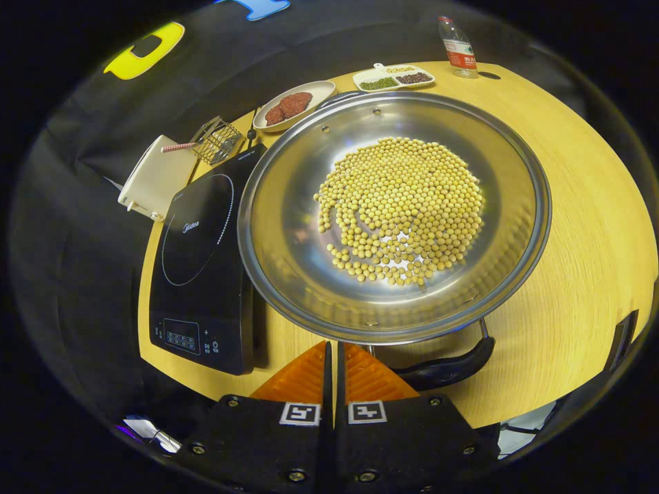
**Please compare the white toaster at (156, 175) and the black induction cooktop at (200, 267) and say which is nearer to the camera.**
The black induction cooktop.

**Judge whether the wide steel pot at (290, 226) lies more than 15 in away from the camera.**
No.

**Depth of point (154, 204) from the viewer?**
40 cm.

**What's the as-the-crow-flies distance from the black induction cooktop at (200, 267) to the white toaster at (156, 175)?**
36 cm.

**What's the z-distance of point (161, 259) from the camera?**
31 cm.

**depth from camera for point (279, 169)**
23 cm.

